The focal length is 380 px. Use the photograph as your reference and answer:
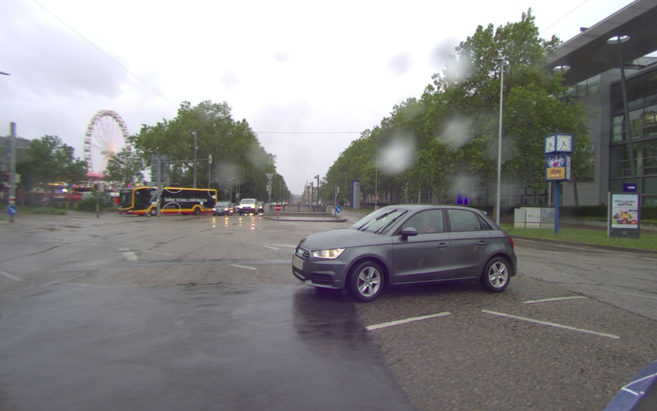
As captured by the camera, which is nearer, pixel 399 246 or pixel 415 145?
pixel 399 246

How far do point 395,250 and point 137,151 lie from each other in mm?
57995

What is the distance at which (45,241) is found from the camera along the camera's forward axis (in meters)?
12.8

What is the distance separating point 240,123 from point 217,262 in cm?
5307

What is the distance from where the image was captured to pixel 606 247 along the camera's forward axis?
16.0 m

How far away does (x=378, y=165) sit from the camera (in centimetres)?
6018

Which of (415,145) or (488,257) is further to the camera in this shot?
(415,145)

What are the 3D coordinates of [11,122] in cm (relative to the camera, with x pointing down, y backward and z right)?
(-526, -2489, -2082)

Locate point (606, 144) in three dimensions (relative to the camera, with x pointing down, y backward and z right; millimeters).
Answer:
(-7309, -46134, 34339)

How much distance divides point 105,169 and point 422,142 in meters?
40.7

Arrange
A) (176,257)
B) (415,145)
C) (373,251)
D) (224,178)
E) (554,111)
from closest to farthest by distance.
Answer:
(373,251)
(176,257)
(554,111)
(415,145)
(224,178)

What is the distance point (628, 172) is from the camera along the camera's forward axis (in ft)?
145

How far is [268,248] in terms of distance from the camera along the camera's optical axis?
406 inches

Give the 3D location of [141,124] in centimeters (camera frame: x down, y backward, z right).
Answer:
(-1113, -5369, -2657)

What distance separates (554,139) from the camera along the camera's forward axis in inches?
792

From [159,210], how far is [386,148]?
33.2 metres

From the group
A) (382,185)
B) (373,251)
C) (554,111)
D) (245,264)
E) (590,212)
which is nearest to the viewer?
(373,251)

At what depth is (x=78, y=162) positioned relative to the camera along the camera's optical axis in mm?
53662

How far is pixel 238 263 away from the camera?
8033 millimetres

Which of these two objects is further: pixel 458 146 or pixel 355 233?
pixel 458 146

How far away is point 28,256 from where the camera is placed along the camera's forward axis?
9.33 m

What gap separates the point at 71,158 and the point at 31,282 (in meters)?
58.2

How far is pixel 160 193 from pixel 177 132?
19382 mm
